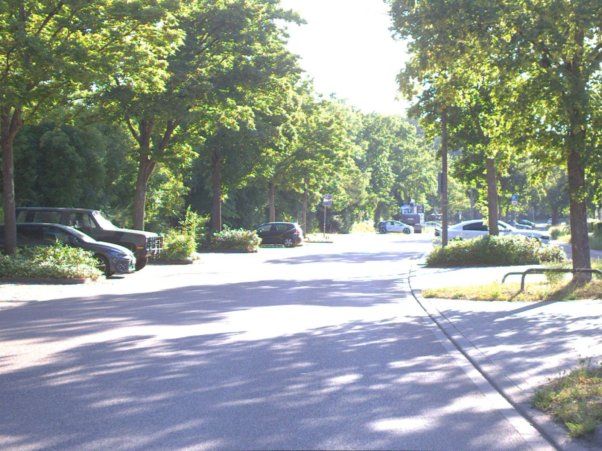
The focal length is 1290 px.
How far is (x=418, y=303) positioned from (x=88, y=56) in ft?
36.5

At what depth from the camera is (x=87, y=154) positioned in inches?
2138

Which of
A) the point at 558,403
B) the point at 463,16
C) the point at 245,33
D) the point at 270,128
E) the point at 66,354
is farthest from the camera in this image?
the point at 270,128

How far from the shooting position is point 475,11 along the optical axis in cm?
2089

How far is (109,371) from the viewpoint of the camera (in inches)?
483

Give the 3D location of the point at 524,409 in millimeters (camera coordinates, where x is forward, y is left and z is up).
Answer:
(10125, -1759, -1441)

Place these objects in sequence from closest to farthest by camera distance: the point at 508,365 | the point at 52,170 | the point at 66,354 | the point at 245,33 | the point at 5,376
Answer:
the point at 5,376
the point at 508,365
the point at 66,354
the point at 245,33
the point at 52,170

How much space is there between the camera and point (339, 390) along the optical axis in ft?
36.3

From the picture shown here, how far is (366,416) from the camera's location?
9.58m

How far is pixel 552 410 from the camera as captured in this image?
9.82m

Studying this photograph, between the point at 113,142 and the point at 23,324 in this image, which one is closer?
the point at 23,324

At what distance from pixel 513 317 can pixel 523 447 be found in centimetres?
1015

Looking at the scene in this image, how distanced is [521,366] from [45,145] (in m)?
43.9

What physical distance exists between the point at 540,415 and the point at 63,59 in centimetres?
2119

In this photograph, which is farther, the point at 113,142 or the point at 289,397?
the point at 113,142

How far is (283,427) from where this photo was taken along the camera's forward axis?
9067 millimetres

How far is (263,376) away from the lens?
11995mm

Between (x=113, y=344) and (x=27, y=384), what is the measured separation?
323 cm

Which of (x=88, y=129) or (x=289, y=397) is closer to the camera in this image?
(x=289, y=397)

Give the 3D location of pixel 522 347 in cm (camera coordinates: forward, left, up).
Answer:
(1434, -247, -135)

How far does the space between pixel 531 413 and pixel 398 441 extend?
1806mm

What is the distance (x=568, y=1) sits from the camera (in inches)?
837

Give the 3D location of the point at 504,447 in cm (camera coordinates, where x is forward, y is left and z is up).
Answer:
(841, -133, -144)
